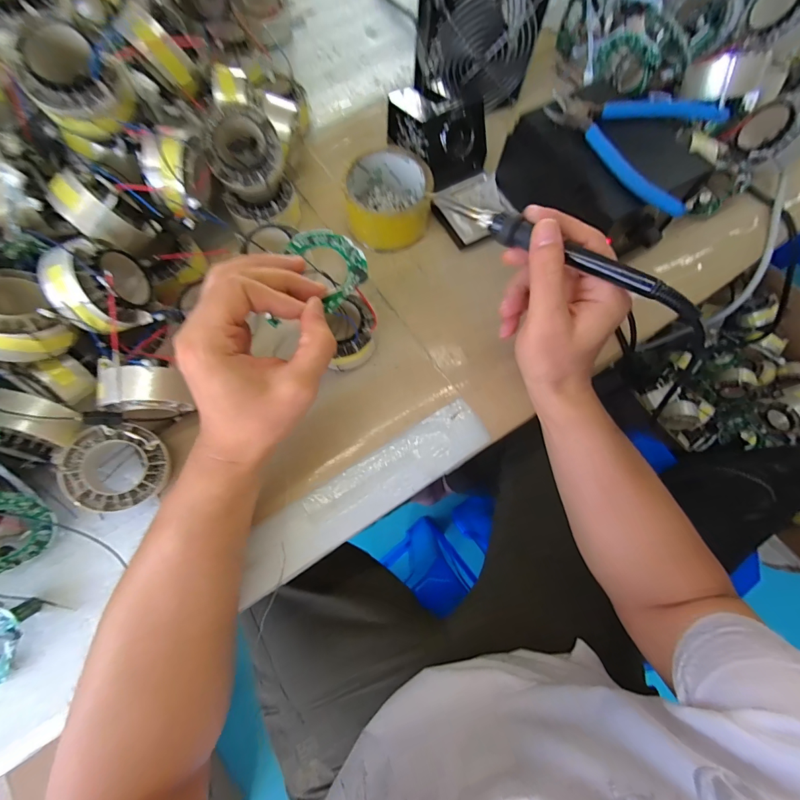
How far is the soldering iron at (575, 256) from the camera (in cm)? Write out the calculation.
Edges: (446, 199), (703, 327)
Physical size across the view ≈ 19.7 cm
Apparent size = √((703 - 446)² + (327 - 199)²) = 287 px
Focal length ≈ 380 px
Depth = focal length · physical size / apparent size = 380 · 19.7 / 287 = 26.1 cm
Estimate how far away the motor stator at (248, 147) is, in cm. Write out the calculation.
Edges: (246, 104), (246, 202)
Physical size across the view ≈ 9.0 cm
Apparent size = 202 - 104 = 98 px
Depth = focal length · physical size / apparent size = 380 · 9.0 / 98 = 34.9 cm
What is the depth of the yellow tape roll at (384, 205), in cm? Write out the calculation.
Edges: (387, 146), (387, 252)
Physical size across the view ≈ 10.7 cm
Apparent size = 252 - 146 = 106 px
Depth = focal length · physical size / apparent size = 380 · 10.7 / 106 = 38.4 cm
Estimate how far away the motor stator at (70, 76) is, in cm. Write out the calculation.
Edges: (18, 32), (132, 120)
Physical size across the view ≈ 10.4 cm
Apparent size = √((132 - 18)² + (120 - 32)²) = 144 px
Depth = focal length · physical size / apparent size = 380 · 10.4 / 144 = 27.4 cm
